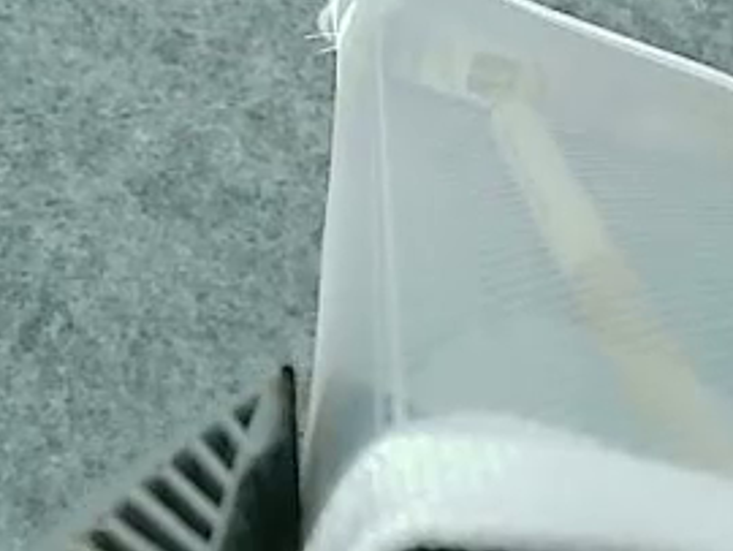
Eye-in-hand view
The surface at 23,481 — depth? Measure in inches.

Close to 9.7 in.

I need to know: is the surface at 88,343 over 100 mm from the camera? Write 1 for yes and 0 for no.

1

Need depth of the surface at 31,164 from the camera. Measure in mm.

Maybe 259 mm.

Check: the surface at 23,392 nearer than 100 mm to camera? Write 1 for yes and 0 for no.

0

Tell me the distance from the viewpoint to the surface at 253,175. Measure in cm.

It's about 26.4 cm away.

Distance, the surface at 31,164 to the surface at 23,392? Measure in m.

Roughly 0.047 m.

